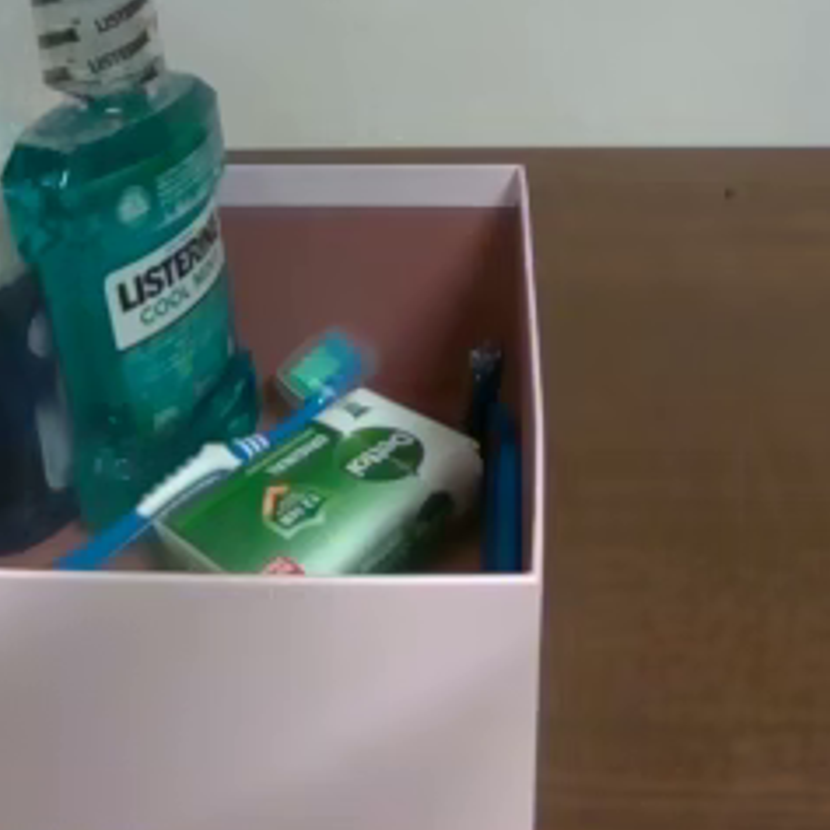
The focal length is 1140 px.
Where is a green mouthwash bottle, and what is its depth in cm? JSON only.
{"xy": [117, 159], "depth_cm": 30.1}
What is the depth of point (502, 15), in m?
0.592
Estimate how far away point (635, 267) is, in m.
0.505
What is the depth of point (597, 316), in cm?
47.0
